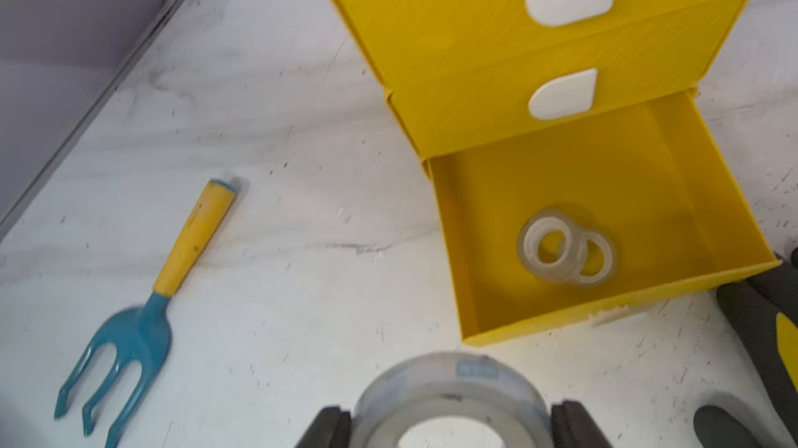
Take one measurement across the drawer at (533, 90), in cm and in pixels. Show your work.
True span: about 18.5 cm
Endpoints: (404, 127), (724, 36)
Span in pixels = sqrt((724 - 404)^2 + (127 - 36)^2) = 333 px
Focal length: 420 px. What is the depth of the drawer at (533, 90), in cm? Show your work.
Depth = focal length * true span / span in pixels = 420 * 18.5 / 333 = 23.3 cm
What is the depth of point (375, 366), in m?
0.314
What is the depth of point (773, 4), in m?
0.364
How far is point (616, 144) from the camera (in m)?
0.337
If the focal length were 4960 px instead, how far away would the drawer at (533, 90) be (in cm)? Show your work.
Depth = focal length * true span / span in pixels = 4960 * 18.5 / 333 = 275.6 cm
